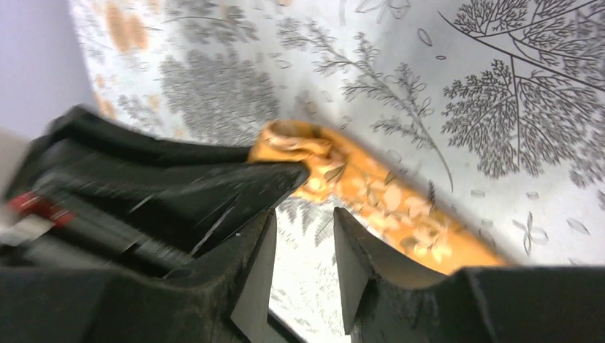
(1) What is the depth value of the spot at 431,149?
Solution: Around 0.154 m
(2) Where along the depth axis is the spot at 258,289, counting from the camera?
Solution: Around 0.099 m
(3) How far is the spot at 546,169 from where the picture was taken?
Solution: Around 0.125 m
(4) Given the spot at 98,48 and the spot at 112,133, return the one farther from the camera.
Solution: The spot at 98,48
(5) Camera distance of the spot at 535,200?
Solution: Around 0.132 m
